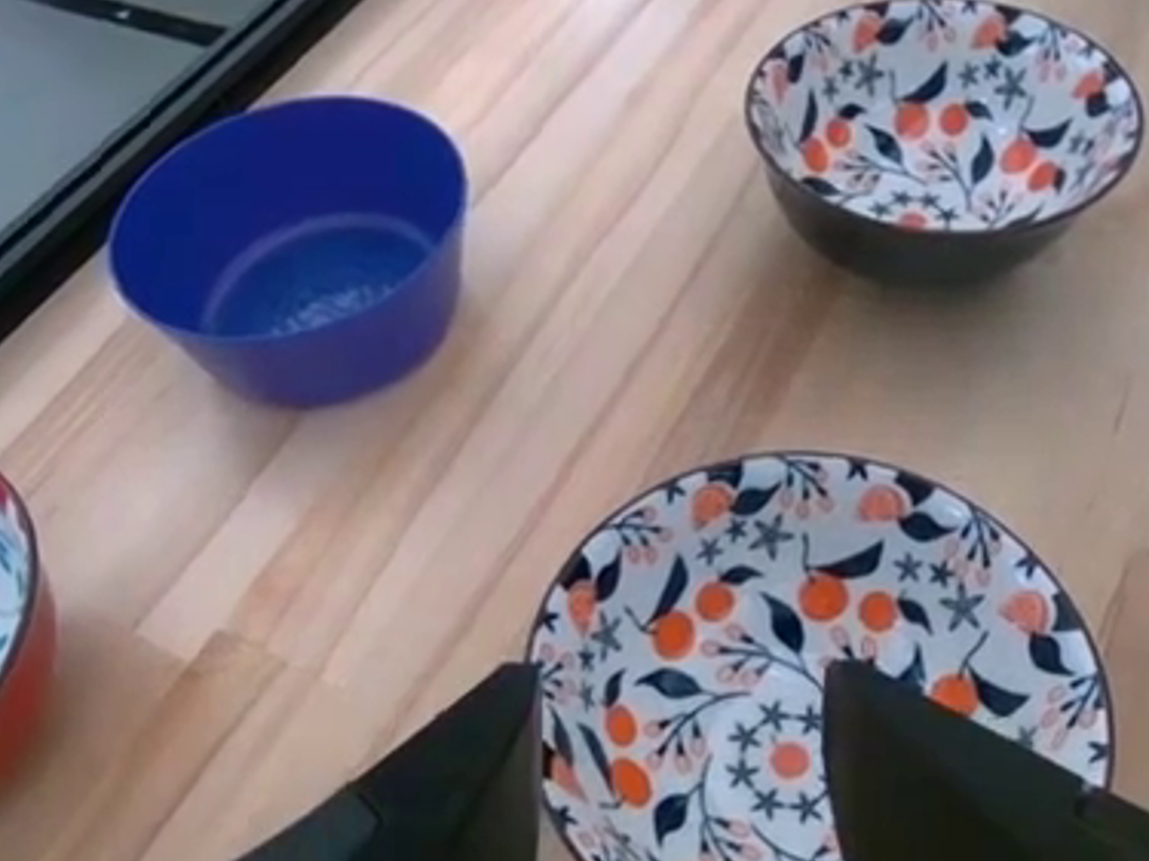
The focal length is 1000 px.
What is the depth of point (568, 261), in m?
0.363
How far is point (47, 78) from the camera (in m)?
2.042
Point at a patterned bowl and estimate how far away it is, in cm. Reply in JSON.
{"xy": [942, 108], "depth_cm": 35.4}
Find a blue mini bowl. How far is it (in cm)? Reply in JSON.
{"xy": [289, 225], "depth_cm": 37.5}
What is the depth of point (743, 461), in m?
0.239
